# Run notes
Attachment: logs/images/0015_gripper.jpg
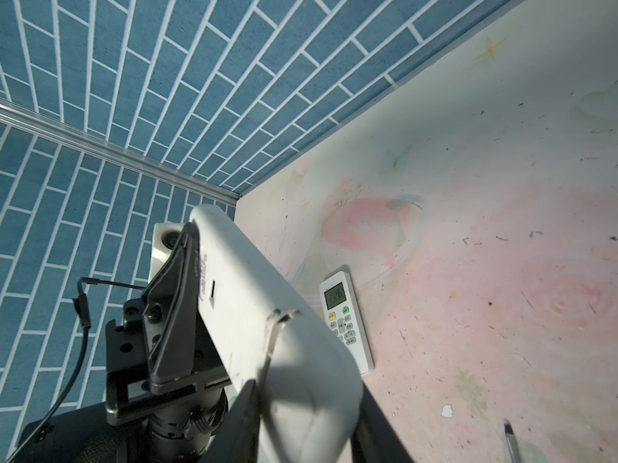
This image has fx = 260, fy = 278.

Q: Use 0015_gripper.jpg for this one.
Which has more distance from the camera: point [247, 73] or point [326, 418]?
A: point [247, 73]
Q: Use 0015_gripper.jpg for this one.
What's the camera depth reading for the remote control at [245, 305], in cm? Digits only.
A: 10.0
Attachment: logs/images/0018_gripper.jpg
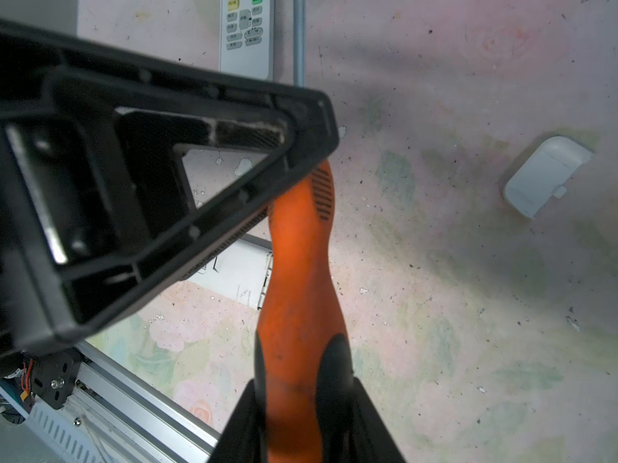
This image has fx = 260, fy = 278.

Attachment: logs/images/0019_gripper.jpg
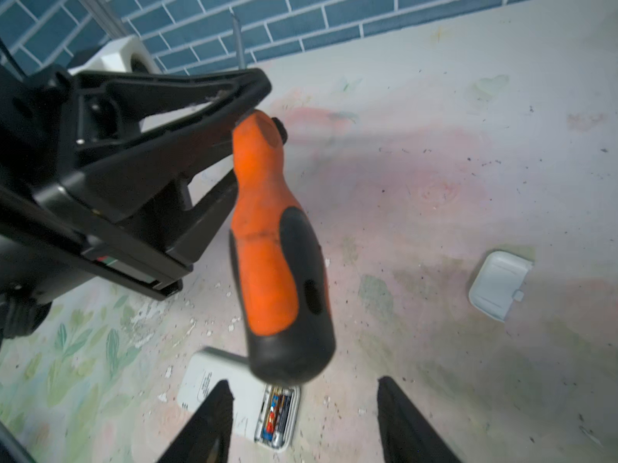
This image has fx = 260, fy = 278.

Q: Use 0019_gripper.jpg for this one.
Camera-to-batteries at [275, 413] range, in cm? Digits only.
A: 23.1
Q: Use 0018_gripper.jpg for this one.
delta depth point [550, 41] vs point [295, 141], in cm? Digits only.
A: 14.1
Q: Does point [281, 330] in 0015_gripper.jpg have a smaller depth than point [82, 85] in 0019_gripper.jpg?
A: Yes
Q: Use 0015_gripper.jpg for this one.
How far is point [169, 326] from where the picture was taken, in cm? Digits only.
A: 14.1
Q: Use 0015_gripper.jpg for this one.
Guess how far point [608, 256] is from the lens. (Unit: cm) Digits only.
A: 20.5
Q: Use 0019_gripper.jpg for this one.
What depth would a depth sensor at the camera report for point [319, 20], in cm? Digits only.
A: 51.1
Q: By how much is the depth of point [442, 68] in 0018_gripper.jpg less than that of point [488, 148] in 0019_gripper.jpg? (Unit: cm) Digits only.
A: 6.7
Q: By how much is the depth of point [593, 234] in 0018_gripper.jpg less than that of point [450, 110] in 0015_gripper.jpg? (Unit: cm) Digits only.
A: 14.1
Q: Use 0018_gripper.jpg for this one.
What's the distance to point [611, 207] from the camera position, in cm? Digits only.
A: 19.6
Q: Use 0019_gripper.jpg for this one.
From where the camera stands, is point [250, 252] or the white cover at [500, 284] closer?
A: point [250, 252]
